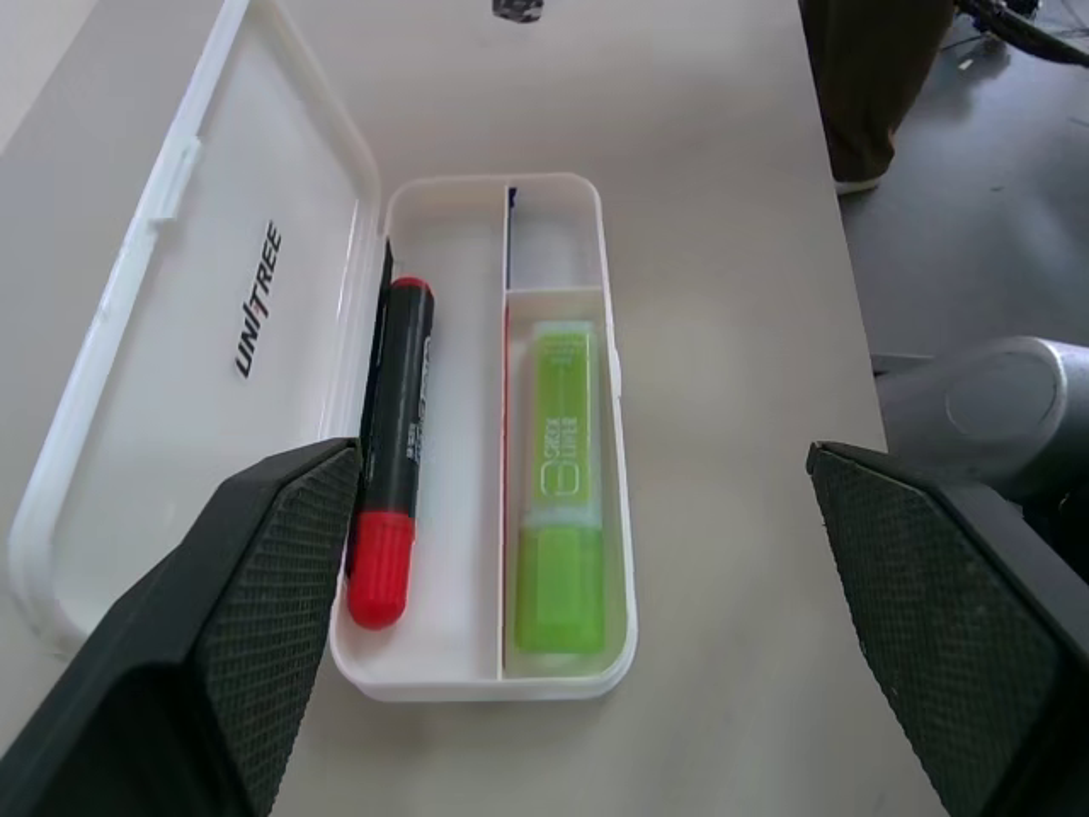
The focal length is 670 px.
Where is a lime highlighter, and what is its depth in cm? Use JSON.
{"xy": [558, 494], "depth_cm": 21.0}
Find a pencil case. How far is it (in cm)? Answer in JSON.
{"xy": [484, 656], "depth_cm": 19.2}
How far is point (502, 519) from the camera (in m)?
0.214
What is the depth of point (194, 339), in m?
0.157
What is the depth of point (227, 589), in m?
0.061
